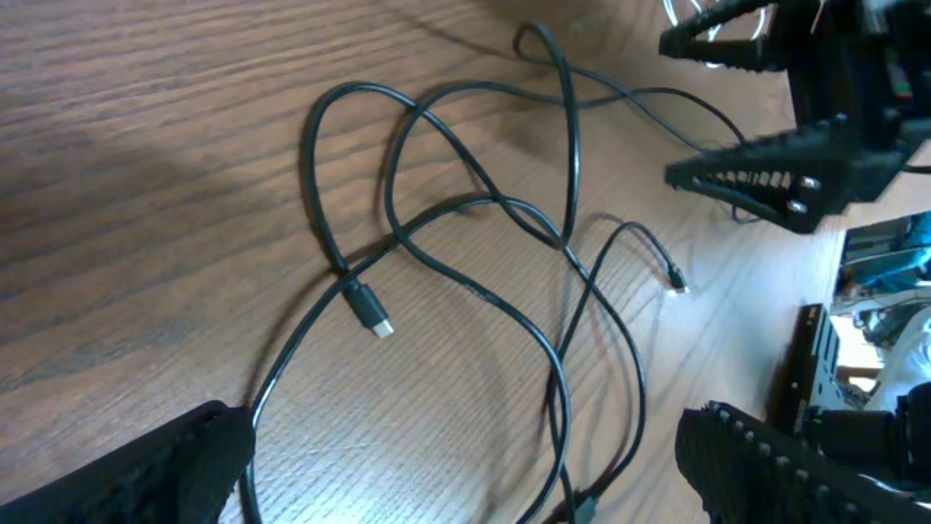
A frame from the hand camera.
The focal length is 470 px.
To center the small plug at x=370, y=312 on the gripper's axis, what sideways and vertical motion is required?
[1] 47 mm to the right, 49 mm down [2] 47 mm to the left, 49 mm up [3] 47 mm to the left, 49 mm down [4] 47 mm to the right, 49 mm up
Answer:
[3] 47 mm to the left, 49 mm down
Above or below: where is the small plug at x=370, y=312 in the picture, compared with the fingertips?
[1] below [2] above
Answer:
[2] above
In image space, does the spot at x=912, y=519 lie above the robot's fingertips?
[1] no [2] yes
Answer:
[1] no
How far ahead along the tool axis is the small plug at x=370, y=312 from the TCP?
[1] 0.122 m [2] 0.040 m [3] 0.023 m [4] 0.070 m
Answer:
[1] 0.122 m
